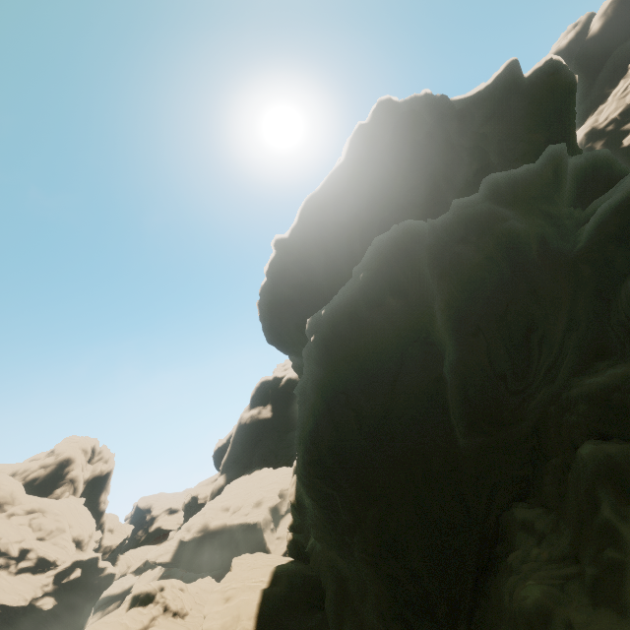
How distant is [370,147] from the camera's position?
35312mm

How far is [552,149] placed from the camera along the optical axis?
734 inches

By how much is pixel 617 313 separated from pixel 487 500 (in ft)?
33.0

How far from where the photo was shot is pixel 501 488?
15391 mm

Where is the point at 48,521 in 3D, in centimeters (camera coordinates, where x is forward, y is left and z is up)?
(6625, 5600, -4337)

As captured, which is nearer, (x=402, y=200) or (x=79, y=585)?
(x=402, y=200)

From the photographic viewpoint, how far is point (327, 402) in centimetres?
1627

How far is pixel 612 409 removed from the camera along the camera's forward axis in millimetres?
11148

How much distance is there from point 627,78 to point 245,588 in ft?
341

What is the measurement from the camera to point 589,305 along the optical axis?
1402 cm

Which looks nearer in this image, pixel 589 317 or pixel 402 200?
pixel 589 317

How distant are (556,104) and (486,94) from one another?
26.6 feet

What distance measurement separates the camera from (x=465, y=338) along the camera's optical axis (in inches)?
520

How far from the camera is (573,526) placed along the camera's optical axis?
10.7 metres

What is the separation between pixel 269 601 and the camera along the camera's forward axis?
77.5 feet

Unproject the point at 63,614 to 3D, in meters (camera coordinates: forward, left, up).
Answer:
(55.59, 44.39, -52.90)

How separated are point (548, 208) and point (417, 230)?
6.99 m

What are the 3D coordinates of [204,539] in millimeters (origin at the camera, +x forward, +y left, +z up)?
(68500, 24082, -48913)

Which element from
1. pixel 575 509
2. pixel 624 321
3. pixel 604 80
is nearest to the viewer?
pixel 575 509

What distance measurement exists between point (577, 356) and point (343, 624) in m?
20.7

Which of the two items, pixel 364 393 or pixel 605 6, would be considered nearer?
pixel 364 393

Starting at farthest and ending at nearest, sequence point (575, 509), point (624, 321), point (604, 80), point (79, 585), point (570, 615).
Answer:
point (604, 80)
point (79, 585)
point (624, 321)
point (575, 509)
point (570, 615)

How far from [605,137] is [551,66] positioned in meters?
39.8
